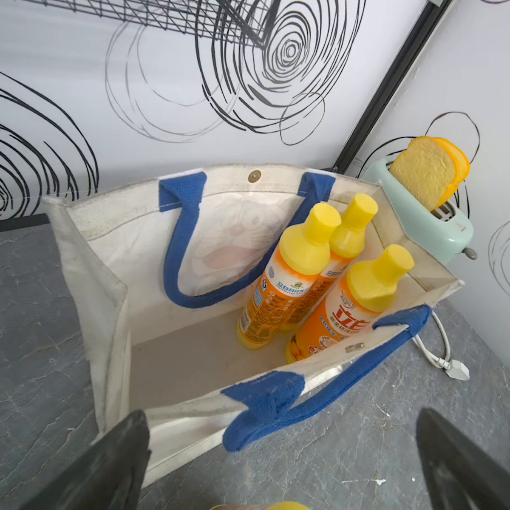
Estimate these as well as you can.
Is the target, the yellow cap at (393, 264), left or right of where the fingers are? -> My answer: right.
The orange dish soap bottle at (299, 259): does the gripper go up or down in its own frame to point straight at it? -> The gripper should go down.
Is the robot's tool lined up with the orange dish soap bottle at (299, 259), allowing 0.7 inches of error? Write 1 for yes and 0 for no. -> 0
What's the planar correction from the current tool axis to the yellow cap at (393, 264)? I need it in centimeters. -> Move 10.1 centimeters to the right and 3.3 centimeters down.
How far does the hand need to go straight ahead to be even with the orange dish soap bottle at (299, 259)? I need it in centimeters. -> That'd be 17.9 centimeters.
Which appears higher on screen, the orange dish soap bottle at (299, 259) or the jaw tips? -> The orange dish soap bottle at (299, 259) is higher in the picture.
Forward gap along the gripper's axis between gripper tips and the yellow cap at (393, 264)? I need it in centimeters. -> Approximately 16.4 centimeters.
